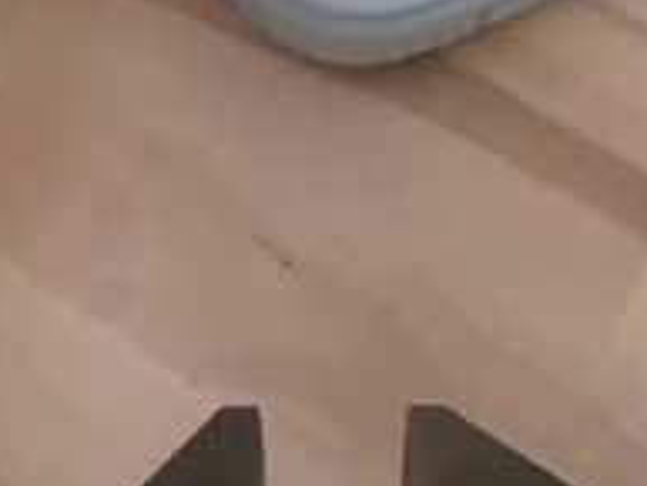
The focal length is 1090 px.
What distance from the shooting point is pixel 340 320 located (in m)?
0.246

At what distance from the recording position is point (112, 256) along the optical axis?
0.253 m

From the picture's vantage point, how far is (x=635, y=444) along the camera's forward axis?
0.238 metres

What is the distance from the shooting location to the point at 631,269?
0.241m

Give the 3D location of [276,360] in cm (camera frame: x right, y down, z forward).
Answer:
(-1.1, 2.7, 24.7)

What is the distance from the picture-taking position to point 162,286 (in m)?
0.251

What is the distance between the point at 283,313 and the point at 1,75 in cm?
9.0

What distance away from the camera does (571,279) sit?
0.243 meters

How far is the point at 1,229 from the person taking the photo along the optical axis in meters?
0.256

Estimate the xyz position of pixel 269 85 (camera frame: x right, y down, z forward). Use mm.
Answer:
(-13, -36, 253)

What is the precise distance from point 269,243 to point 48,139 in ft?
0.194

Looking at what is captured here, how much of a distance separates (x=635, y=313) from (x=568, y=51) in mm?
60

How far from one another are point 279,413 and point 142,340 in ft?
0.119

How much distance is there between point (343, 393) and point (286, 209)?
0.144 ft

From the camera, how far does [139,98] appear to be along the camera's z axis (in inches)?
10.05

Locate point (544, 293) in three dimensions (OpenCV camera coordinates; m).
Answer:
(0.048, 0.011, 0.243)

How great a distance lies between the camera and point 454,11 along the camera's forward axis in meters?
0.223
